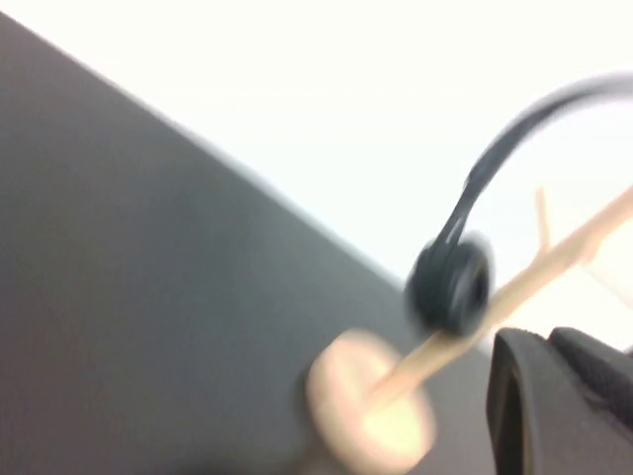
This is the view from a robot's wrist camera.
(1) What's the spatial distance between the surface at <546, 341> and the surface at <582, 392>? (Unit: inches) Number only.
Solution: 0.8
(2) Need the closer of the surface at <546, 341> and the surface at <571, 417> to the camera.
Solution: surface at <571, 417>
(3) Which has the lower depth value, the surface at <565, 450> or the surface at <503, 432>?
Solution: surface at <565, 450>
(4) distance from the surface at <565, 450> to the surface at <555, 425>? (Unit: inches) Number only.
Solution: 0.3
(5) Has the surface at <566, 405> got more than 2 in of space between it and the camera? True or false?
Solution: True
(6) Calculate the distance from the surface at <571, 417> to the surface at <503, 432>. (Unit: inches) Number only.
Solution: 1.1
